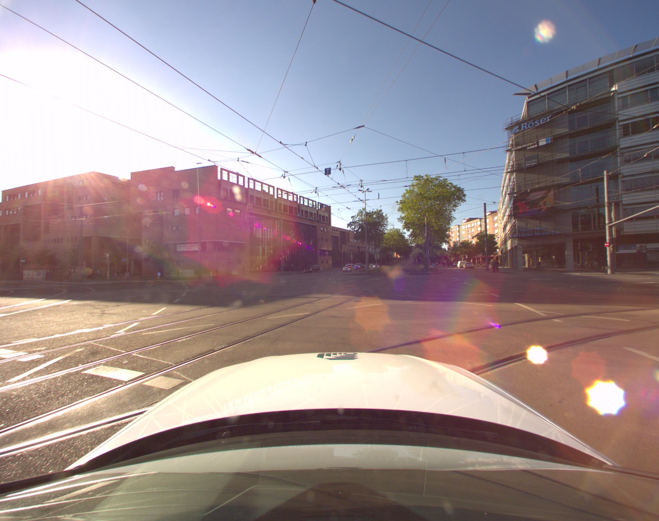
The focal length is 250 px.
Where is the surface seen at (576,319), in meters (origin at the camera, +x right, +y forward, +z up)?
(6.14, 6.25, -1.52)

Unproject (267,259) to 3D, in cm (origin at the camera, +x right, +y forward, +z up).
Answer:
(-1446, 5375, -12)

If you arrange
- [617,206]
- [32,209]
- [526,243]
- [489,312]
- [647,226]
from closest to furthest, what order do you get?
[489,312]
[647,226]
[617,206]
[526,243]
[32,209]

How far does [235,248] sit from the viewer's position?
5098 cm

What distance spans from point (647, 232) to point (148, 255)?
76.4 metres

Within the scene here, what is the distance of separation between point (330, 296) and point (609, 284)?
17.0m

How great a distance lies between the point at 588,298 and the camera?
32.1ft

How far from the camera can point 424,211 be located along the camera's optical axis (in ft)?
141

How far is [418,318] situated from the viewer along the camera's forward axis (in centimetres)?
696

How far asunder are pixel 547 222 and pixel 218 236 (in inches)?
2050

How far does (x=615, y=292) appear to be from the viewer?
10920mm

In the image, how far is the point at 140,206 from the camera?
162ft

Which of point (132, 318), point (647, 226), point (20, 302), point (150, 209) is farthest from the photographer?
point (150, 209)

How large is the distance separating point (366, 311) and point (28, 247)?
3396 inches

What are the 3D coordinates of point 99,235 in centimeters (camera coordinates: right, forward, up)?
(-4772, 5007, 471)

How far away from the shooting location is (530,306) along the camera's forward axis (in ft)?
26.8

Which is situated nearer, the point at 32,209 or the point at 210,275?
the point at 210,275

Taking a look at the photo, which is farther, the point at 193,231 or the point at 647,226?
the point at 193,231

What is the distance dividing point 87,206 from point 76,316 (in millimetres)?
58898

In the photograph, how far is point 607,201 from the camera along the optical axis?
2774 cm

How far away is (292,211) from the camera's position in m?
63.6

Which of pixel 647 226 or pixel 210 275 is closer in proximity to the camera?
pixel 647 226

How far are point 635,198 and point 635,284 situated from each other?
932 inches
